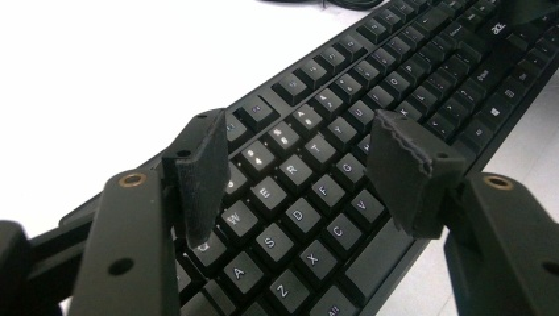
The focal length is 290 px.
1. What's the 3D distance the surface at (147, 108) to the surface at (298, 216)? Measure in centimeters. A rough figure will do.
Looks like 12cm.
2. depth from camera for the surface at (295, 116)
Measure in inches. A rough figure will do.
Close to 6in.
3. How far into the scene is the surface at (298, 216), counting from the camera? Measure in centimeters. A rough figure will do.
Close to 14cm.
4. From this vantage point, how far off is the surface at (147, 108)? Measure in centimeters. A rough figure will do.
It's roughly 18cm from the lens.
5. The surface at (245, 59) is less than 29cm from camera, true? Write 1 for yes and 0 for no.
1
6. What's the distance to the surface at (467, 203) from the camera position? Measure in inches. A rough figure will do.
Approximately 3in.
